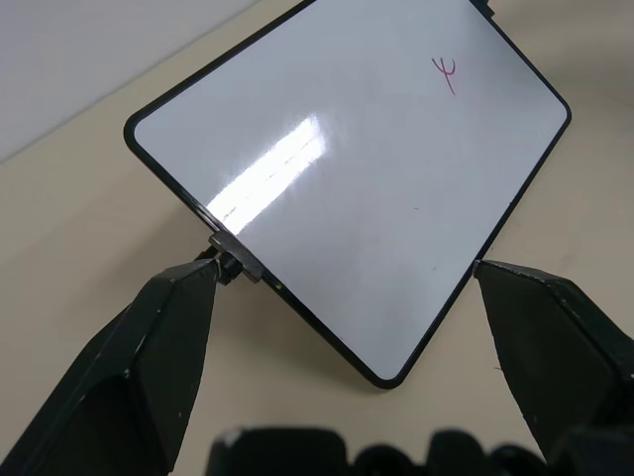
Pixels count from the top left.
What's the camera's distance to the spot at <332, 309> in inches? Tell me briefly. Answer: Roughly 7.1 inches.
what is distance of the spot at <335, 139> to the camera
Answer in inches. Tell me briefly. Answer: It's roughly 7.8 inches from the lens.
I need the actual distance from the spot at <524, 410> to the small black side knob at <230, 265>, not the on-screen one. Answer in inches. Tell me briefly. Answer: Best guess: 4.4 inches.
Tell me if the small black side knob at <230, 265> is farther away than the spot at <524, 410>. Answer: yes
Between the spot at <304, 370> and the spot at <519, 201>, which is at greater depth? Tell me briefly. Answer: The spot at <519, 201> is more distant.
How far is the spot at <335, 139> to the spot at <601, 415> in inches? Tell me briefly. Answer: Looks like 6.4 inches.
